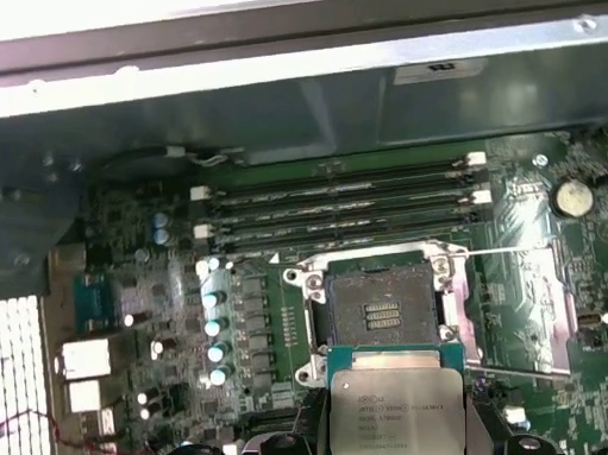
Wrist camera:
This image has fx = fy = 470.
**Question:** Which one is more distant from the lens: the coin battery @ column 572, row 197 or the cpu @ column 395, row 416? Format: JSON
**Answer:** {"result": "coin battery"}

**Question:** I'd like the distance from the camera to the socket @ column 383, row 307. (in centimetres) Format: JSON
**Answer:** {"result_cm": 25.8}

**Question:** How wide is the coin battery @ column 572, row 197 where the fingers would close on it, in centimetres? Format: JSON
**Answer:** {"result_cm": 2.2}

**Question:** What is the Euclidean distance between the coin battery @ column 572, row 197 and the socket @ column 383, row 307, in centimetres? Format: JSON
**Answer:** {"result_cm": 12.0}

